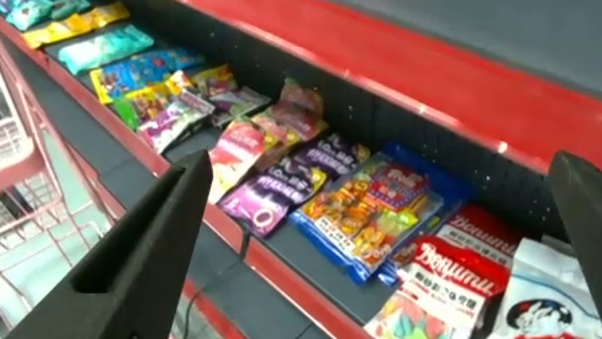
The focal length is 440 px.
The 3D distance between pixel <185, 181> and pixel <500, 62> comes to 7.1 in.
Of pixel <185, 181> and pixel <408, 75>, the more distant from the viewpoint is pixel <408, 75>.
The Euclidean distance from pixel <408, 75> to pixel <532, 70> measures 2.7 in.
